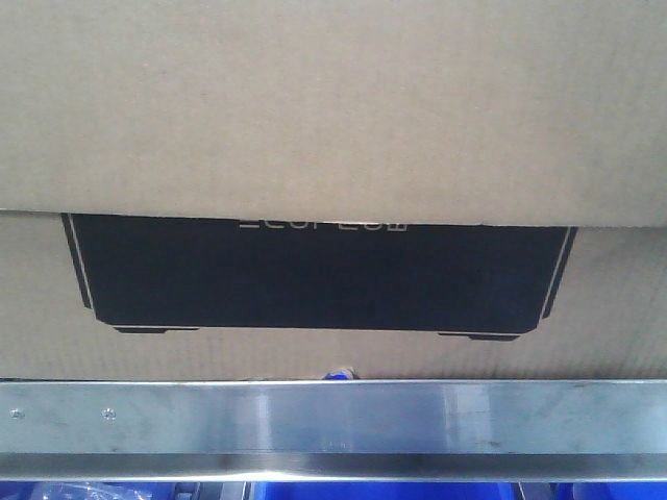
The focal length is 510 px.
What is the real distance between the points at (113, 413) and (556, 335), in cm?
27.1
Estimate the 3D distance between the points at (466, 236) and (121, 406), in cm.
23.2
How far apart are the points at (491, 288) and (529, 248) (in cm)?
2.9
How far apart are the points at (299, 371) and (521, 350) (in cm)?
13.0
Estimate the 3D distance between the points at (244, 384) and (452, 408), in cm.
12.8
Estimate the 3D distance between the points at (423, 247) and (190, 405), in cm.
17.5
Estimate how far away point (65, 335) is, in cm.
28.6
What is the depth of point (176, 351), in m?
0.294
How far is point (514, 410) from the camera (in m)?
0.315
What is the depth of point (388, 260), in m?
0.266
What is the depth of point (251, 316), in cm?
28.3
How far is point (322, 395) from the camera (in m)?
0.309
